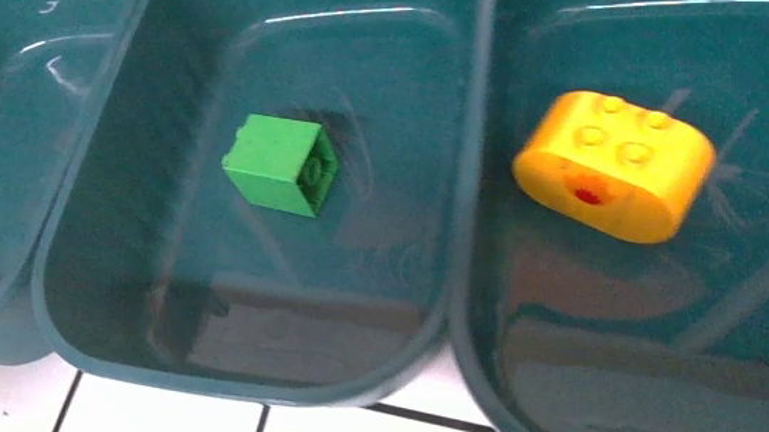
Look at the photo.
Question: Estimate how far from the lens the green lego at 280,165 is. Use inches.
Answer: 9.7

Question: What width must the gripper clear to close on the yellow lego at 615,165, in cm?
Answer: 6.1

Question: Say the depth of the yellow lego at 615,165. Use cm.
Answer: 19.8

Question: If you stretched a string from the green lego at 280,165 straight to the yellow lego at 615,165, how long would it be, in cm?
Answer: 13.2

